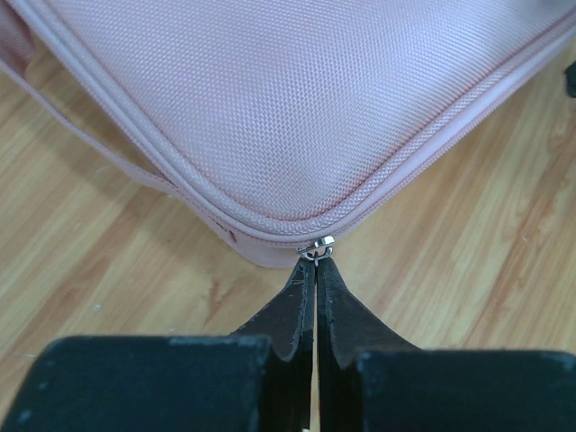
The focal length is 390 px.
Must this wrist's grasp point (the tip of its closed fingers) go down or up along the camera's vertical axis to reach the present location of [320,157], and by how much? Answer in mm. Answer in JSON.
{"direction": "up", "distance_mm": 39}

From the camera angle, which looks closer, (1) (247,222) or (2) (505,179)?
(1) (247,222)

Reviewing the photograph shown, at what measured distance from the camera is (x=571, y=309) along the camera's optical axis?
229 millimetres

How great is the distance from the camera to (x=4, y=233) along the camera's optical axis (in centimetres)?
21.3

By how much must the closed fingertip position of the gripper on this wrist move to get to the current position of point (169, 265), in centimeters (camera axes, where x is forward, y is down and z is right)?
(6.8, 0.8, -7.5)

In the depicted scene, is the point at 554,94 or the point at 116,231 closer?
the point at 116,231

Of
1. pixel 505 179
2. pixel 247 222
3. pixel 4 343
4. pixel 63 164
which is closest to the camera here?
pixel 247 222

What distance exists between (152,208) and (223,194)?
104mm

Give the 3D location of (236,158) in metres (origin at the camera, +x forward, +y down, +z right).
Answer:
(0.133, -0.019, -0.017)

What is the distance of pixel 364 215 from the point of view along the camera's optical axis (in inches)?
5.34

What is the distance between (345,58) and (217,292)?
137 mm

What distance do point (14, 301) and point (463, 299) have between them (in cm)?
24.5

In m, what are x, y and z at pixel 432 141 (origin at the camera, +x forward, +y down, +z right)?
(0.139, -0.027, 0.053)

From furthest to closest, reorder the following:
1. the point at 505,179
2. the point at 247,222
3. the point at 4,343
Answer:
1. the point at 505,179
2. the point at 4,343
3. the point at 247,222

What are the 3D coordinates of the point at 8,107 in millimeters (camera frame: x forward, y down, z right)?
(228, -60, -154)

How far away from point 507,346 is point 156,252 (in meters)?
0.211

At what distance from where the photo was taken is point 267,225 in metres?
0.130

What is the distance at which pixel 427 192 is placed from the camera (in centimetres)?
23.8

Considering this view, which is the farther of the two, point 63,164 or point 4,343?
point 63,164

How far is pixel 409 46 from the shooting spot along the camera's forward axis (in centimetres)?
15.0

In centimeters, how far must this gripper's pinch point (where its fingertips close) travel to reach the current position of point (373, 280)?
8.6

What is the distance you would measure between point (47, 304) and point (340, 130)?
0.175 meters

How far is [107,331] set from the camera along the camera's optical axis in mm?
207

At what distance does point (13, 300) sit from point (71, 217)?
0.049 m

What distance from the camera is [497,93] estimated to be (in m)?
0.148

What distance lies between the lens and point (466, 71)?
0.149 meters

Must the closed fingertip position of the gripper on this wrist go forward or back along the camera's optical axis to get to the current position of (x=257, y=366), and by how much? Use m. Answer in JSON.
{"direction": "back", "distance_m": 0.116}
